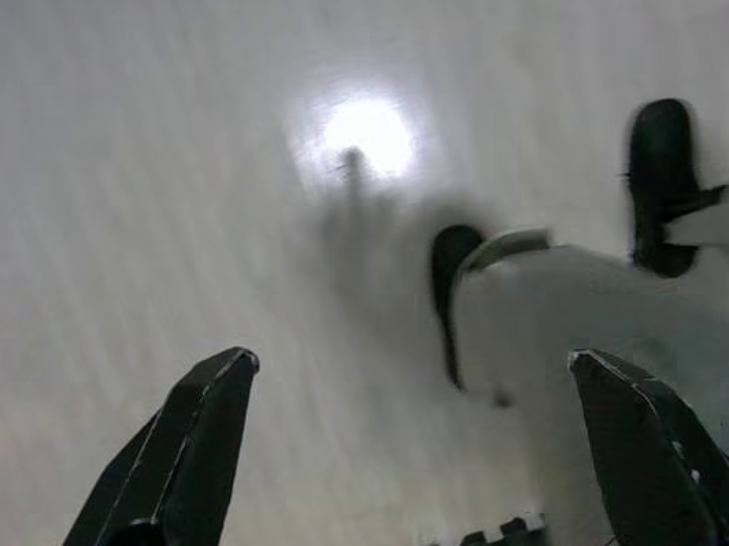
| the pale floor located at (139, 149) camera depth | 0.63 metres. |
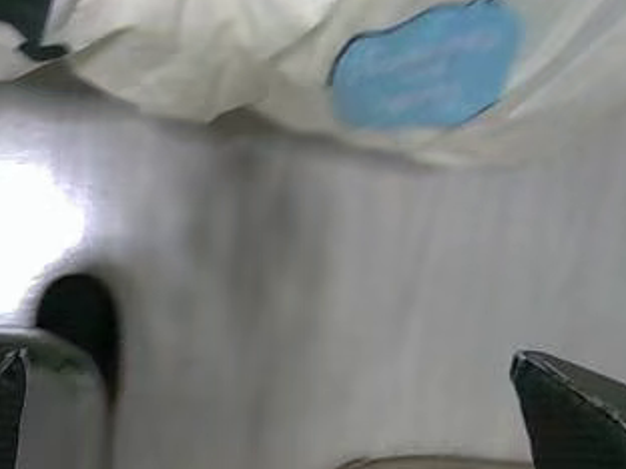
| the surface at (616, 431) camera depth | 0.09 metres. |
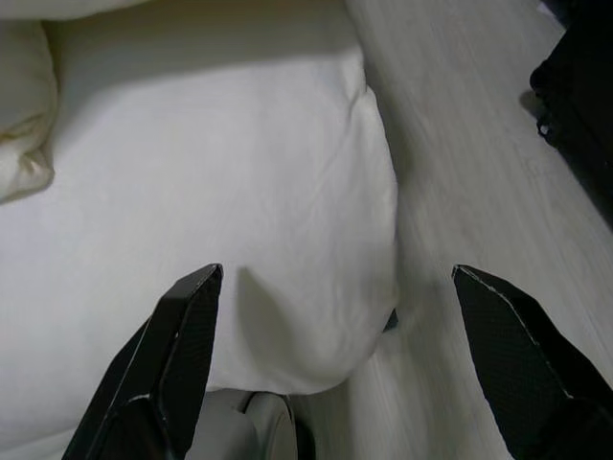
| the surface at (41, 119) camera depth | 0.14 metres. |
